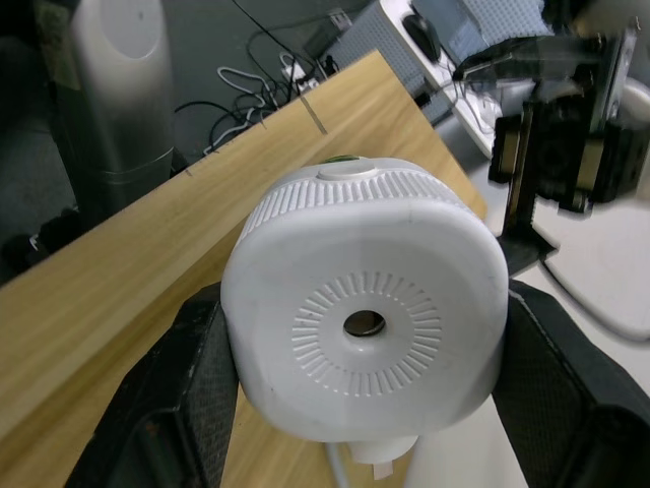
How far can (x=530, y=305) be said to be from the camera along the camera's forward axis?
76 mm

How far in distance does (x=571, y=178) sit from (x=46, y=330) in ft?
0.867

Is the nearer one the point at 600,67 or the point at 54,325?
the point at 600,67

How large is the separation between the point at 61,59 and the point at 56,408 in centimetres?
23.4

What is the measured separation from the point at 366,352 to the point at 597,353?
0.042m

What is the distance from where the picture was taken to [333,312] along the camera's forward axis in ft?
0.271

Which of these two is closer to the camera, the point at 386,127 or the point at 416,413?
the point at 416,413

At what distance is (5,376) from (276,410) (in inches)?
6.97

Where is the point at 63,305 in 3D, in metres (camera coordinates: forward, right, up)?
(0.211, -0.142, -0.031)

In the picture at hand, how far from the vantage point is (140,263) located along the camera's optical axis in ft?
0.803

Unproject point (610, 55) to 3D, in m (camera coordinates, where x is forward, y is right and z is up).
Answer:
(0.149, 0.110, 0.074)

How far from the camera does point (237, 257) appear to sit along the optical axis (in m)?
0.076

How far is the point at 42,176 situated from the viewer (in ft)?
2.800

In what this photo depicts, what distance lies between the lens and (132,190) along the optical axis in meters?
0.404

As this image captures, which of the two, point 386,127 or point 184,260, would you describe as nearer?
point 184,260

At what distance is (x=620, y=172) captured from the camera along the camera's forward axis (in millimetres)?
160

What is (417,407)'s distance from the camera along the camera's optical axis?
8.8 cm

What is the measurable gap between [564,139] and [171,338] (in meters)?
0.170

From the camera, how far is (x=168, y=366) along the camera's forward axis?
0.065m

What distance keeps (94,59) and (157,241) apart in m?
0.144

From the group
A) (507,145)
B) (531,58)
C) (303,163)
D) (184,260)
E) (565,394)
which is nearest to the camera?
(565,394)

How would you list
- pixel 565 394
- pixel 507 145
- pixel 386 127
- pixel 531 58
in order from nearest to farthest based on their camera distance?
pixel 565 394, pixel 531 58, pixel 507 145, pixel 386 127

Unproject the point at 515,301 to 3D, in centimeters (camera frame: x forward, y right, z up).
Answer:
(7.9, 3.8, -1.1)
